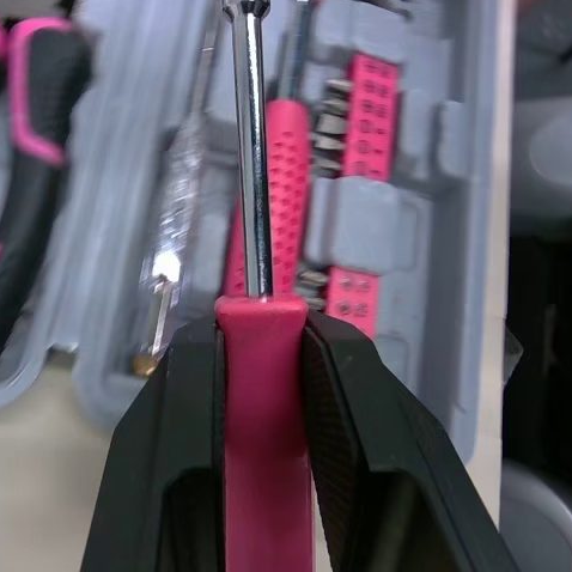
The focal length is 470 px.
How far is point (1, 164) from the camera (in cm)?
13.7
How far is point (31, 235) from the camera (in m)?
0.125
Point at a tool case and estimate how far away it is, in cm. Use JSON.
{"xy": [438, 40], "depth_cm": 16.5}
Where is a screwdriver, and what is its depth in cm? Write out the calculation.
Location: (170, 248)
Endpoints: (163, 184), (199, 190)
Size in the image = √((199 − 163)² + (190 − 184)²) = 36 px
Physical size ≈ 1.1 cm
Distance = focal length × physical size / size in the image = 470 × 1.1 / 36 = 14.4 cm
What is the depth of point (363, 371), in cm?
7.1
